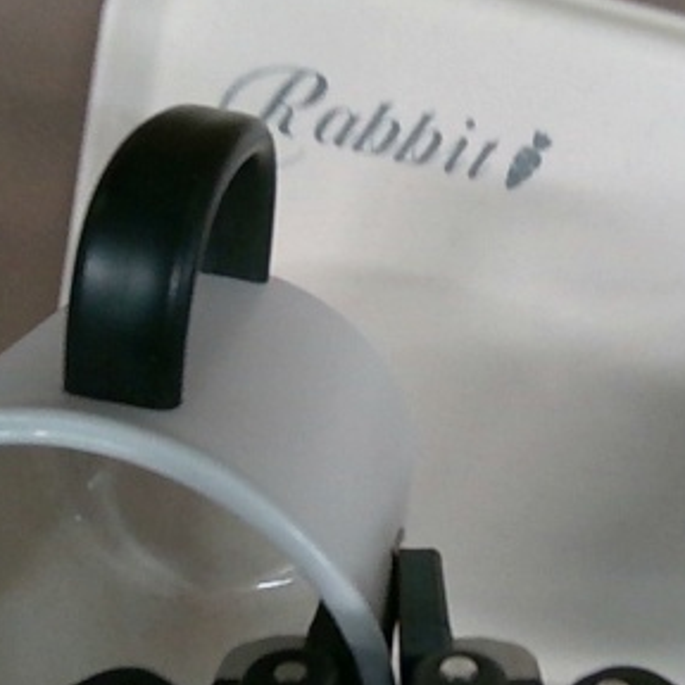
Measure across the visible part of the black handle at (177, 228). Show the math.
Physical size ≈ 4.6 cm
Edge pixels: (148, 407), (198, 107)
Apparent size = √((198 − 148)² + (407 − 107)²) = 304 px
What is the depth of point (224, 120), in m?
0.140
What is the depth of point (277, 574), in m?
0.212
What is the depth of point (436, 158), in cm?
24.7
